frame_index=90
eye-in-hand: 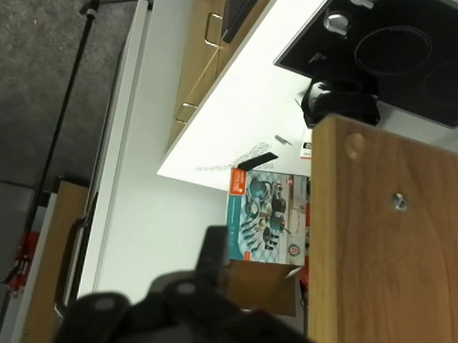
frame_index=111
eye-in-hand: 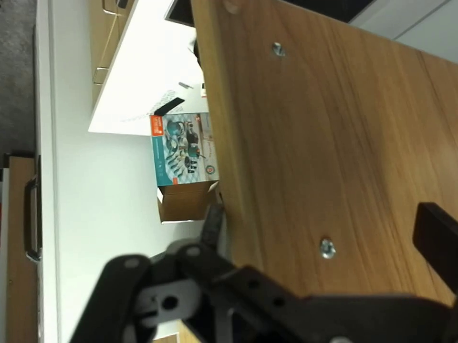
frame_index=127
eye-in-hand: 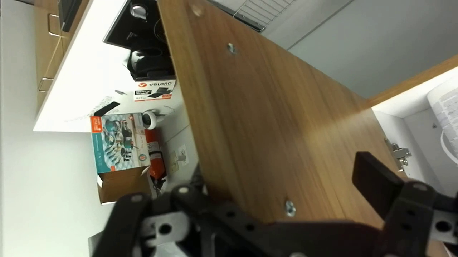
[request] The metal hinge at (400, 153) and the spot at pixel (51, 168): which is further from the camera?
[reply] The spot at pixel (51, 168).
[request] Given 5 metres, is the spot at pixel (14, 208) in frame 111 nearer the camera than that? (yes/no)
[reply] Yes.
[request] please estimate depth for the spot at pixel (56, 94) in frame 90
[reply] 3.07 metres.
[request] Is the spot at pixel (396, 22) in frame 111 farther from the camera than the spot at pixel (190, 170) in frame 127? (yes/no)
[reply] No.
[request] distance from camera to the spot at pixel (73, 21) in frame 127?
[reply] 0.91 metres.
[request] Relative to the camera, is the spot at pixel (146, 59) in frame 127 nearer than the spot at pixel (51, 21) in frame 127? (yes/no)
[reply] Yes.
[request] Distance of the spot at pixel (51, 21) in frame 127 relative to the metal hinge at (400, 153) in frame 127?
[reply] 1.33 metres.
